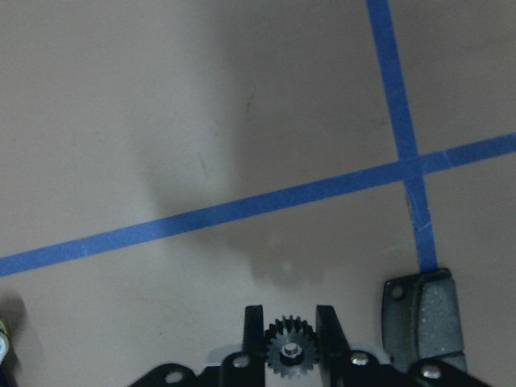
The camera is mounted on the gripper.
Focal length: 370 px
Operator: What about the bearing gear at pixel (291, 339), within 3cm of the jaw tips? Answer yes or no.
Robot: yes
